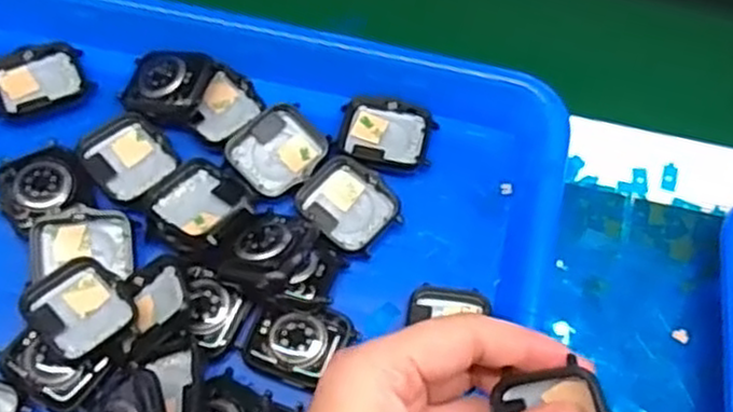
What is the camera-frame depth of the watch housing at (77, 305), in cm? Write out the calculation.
Edges: (38, 337), (119, 282)
True size across the view ≈ 4.2 cm
Size in pixels = √((119 - 38)² + (337 - 282)²) = 98 px
Focal length ≈ 770 px
Distance = focal length × true size / size in pixels = 770 × 4.2 / 98 = 33.0 cm
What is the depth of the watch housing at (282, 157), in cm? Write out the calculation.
Edges: (246, 184), (311, 123)
True size across the view ≈ 4.3 cm
Size in pixels = √((311 - 246)² + (184 - 123)²) = 89 px
Distance = focal length × true size / size in pixels = 770 × 4.3 / 89 = 37.2 cm
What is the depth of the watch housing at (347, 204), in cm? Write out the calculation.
Edges: (316, 172), (382, 235)
True size across the view ≈ 4.3 cm
Size in pixels = √((382 - 316)² + (235 - 172)²) = 91 px
Distance = focal length × true size / size in pixels = 770 × 4.3 / 91 = 36.4 cm
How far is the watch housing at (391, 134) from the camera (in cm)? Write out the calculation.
Edges: (342, 123), (429, 145)
True size across the view ≈ 4.4 cm
Size in pixels = √((429 - 342)² + (145 - 123)²) = 90 px
Distance = focal length × true size / size in pixels = 770 × 4.4 / 90 = 37.6 cm
